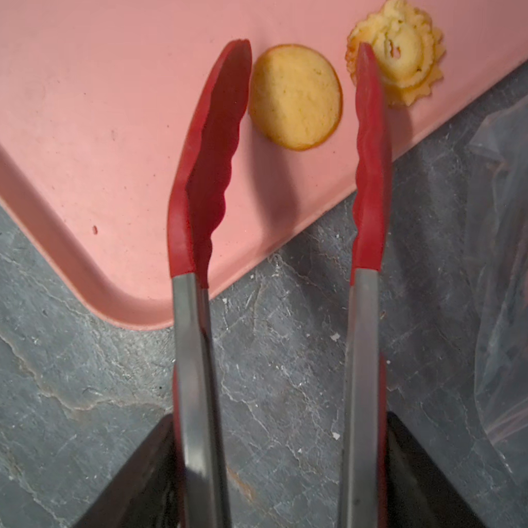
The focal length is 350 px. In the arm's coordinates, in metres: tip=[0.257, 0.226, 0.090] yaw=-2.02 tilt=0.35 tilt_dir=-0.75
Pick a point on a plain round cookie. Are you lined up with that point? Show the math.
Plain round cookie: pixel (294, 102)
Spot straight below the gripper: (266, 330)
Error right in the picture ≈ 0.012 m
Error up in the picture ≈ 0.100 m
Picture right, in the arm's axes = (cos(yaw), sin(yaw)) = (cos(-2.02), sin(-2.02)) = (-0.434, -0.901)
Picture up, in the arm's axes = (-sin(yaw), cos(yaw)) = (0.901, -0.434)
Move = error right * picture right + error up * picture up = 0.012 * (-0.434, -0.901) + 0.100 * (0.901, -0.434) = (0.085, -0.054) m
New position = tip + move = (0.257, 0.226) + (0.085, -0.054) = (0.342, 0.172) m
Length of the move = sqrt(0.085^2 + (-0.054)^2) = 0.101 m
Lined up (within 0.02 m)? 0.101 >= 0.02, so no
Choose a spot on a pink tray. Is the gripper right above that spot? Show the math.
Pink tray: pixel (53, 48)
Spot straight below the gripper: (266, 330)
Error right in the picture ≈ -0.088 m
Error up in the picture ≈ 0.118 m
Picture right, in the arm's axes = (cos(yaw), sin(yaw)) = (cos(-2.02), sin(-2.02)) = (-0.434, -0.901)
Picture up, in the arm's axes = (-sin(yaw), cos(yaw)) = (0.901, -0.434)
Move = error right * picture right + error up * picture up = -0.088 * (-0.434, -0.901) + 0.118 * (0.901, -0.434) = (0.145, 0.028) m
New position = tip + move = (0.257, 0.226) + (0.145, 0.028) = (0.402, 0.254) m
Length of the move = sqrt(0.145^2 + 0.028^2) = 0.148 m
Lined up (within 0.02 m)? 0.148 >= 0.02, so no
